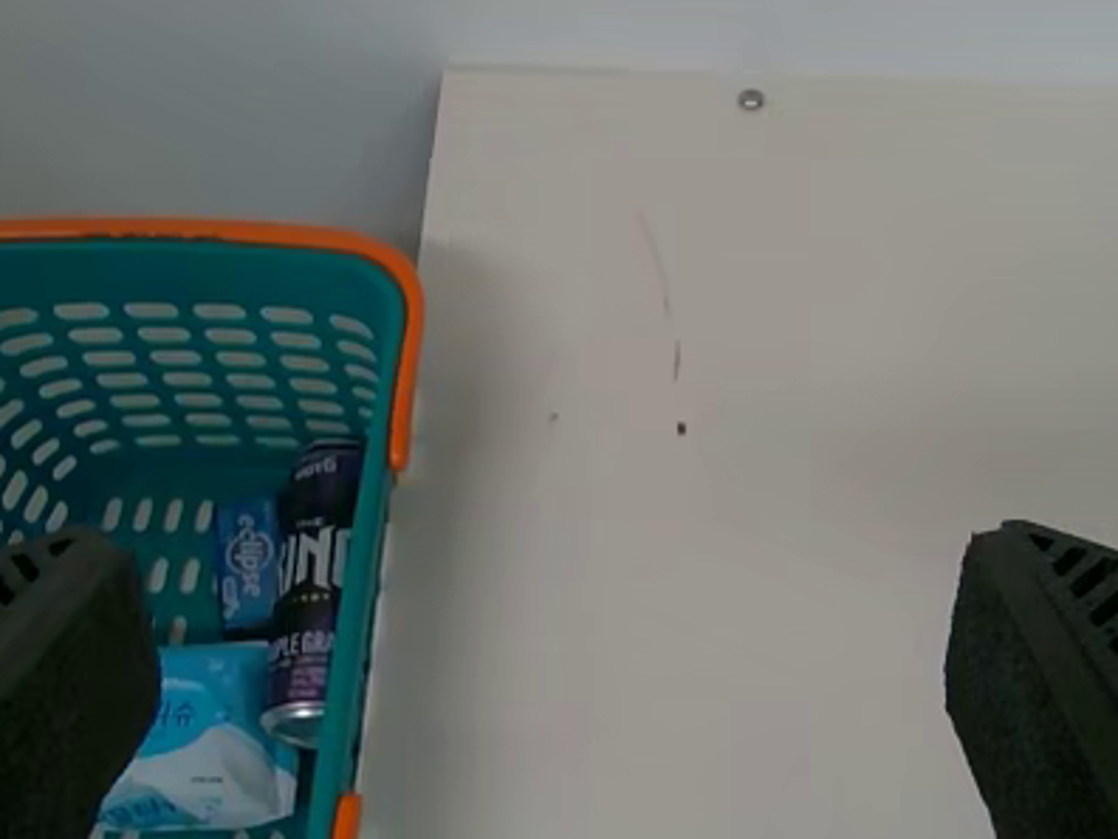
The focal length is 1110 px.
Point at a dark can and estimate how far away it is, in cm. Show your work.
Pixel: (320, 501)
Edge pixels: (282, 738), (326, 442)
Size in pixels = √((326 − 282)² + (738 − 442)²) = 299 px
Actual size ≈ 15.8 cm
Distance from the camera = focal length × actual size / size in pixels = 1110 × 15.8 / 299 = 58.7 cm
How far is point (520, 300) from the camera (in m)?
0.536
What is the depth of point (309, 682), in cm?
52.2
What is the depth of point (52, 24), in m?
0.575
